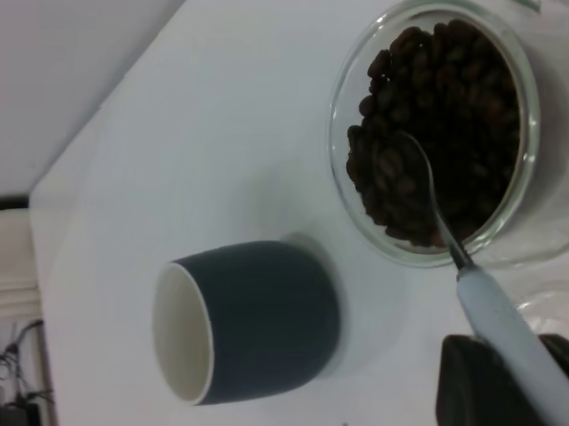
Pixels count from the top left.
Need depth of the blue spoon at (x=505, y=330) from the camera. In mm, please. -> About 120 mm.
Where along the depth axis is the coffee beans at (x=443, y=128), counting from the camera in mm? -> Somewhere near 193 mm.
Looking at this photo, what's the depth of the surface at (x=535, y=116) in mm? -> The surface at (x=535, y=116) sits about 164 mm away.
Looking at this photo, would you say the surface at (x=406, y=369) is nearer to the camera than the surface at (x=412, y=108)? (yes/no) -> no
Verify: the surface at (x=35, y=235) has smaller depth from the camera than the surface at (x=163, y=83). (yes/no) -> no
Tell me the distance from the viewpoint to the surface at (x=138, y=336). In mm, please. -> 596 mm, roughly.
